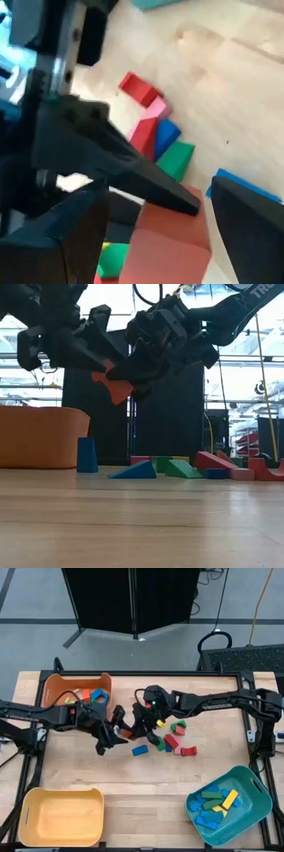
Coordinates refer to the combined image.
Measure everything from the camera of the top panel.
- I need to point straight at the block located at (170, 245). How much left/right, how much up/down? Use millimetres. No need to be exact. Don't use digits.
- Right by one millimetre and down by twelve millimetres.
